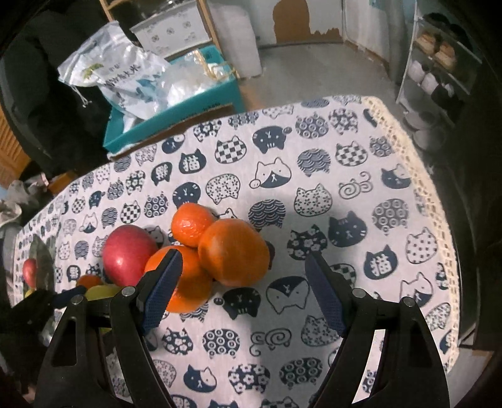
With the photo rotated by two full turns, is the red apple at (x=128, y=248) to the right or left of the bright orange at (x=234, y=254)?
left

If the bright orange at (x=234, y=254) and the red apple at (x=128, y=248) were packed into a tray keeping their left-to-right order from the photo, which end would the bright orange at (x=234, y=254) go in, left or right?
right

